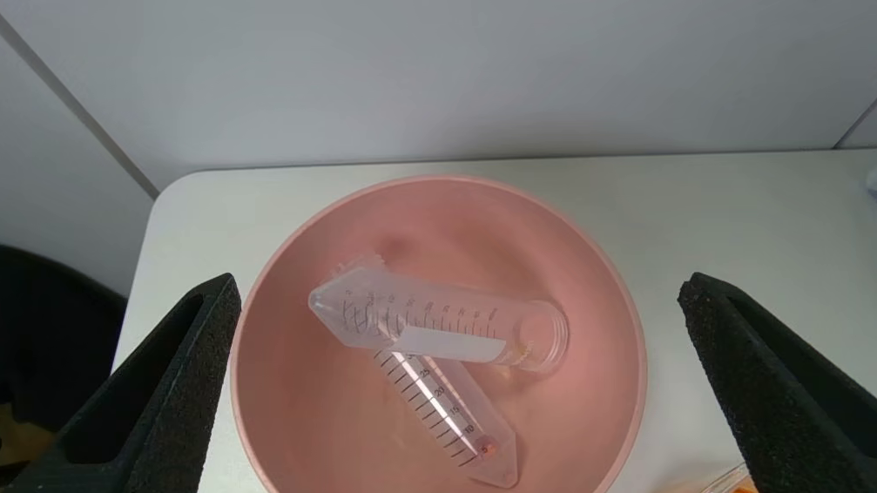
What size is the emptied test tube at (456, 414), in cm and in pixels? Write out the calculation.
Physical span ≈ 6.9 cm
Opposite edges: (411, 354), (510, 486)
Apparent span = √((510 − 411)² + (486 − 354)²) = 165 px
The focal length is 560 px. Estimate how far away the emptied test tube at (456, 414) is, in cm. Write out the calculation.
Depth = focal length × physical span / apparent span = 560 × 6.9 / 165 = 23.4 cm
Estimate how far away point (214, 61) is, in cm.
25.8
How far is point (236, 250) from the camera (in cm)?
31.7
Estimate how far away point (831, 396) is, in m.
0.084
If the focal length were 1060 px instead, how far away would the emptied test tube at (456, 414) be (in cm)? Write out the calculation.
Depth = focal length × physical span / apparent span = 1060 × 6.9 / 165 = 44.3 cm
